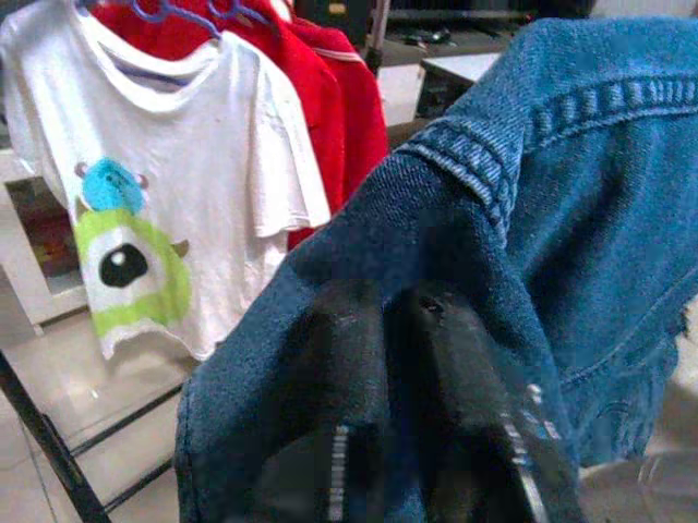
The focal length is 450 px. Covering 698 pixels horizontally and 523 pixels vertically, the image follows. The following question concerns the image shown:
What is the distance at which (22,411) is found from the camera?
65.6 centimetres

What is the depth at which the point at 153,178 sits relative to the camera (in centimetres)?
62.4

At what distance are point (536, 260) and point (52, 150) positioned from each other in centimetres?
64.7

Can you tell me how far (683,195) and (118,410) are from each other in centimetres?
108.1

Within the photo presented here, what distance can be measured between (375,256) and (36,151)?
2.189ft

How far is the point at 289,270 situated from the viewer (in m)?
0.114

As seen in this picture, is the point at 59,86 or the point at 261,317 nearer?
the point at 261,317

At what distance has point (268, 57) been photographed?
0.566 metres

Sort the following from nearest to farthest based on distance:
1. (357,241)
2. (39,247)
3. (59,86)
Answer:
(357,241)
(59,86)
(39,247)

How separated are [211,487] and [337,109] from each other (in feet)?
1.933

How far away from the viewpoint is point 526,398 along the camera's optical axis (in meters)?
0.063

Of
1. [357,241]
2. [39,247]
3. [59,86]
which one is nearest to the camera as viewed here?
[357,241]

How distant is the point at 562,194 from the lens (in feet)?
0.355

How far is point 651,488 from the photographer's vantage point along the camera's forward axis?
17.17 inches

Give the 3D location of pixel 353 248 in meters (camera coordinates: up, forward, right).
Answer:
(0.003, 0.101, 0.000)

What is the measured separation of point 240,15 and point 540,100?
565mm

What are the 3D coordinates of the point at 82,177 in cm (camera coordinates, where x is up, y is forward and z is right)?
(11.9, 60.9, -37.5)

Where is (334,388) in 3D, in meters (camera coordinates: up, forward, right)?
(-0.017, 0.060, -0.002)

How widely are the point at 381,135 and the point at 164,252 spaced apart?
0.393 meters

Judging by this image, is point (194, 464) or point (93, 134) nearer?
point (194, 464)

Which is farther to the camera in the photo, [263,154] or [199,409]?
[263,154]

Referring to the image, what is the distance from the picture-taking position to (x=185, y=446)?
10.5cm

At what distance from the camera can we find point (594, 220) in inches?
4.46
